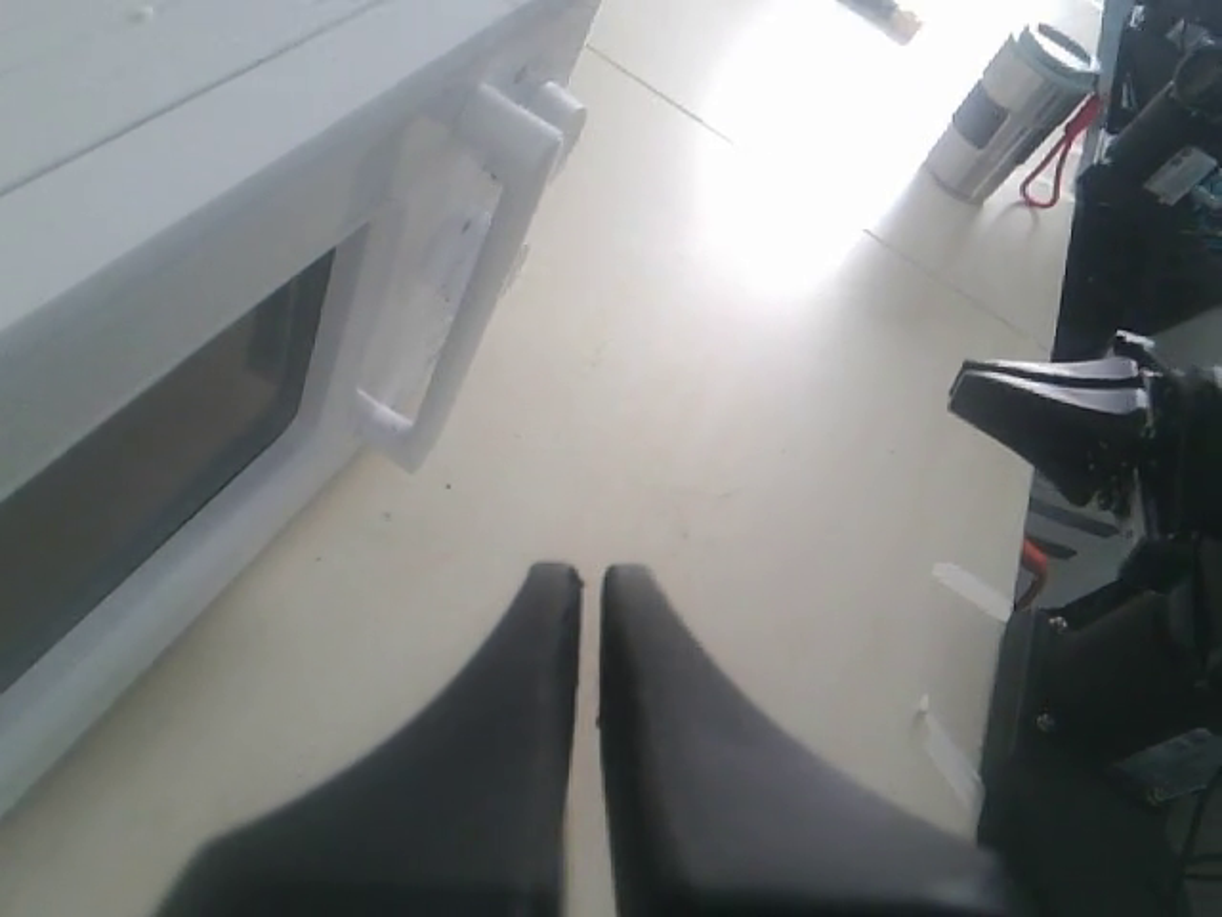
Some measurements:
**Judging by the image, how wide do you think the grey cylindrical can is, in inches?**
3 inches.

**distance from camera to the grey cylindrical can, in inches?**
31 inches.

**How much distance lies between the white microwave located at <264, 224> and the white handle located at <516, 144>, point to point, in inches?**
4 inches.

